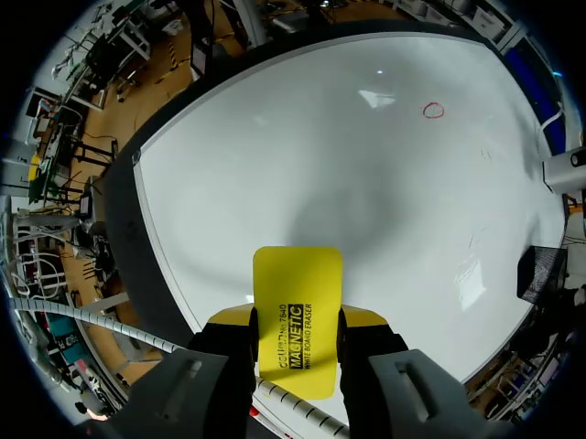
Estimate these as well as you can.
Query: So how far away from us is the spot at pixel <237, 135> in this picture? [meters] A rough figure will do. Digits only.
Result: 0.18
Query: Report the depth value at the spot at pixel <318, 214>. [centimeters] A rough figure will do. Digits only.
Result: 17
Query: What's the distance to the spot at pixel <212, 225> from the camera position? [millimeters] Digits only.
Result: 186
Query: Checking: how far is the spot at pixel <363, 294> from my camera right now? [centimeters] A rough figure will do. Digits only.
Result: 17
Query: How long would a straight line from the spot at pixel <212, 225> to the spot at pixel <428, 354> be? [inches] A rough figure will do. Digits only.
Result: 12
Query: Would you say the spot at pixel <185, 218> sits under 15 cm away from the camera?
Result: nope
